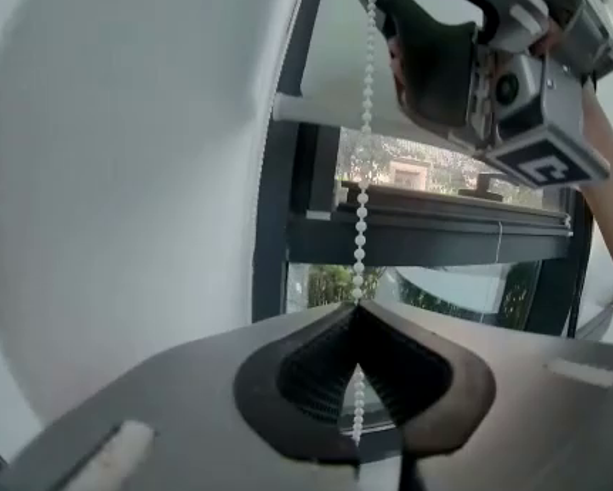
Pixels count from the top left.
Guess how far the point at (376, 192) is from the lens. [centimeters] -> about 27.1 centimeters
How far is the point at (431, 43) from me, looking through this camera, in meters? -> about 0.089 meters
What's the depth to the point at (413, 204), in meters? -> about 0.277 meters
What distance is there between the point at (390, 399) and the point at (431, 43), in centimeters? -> about 21.5 centimeters
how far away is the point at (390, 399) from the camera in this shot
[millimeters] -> about 86 millimeters
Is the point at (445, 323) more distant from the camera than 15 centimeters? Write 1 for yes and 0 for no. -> 0
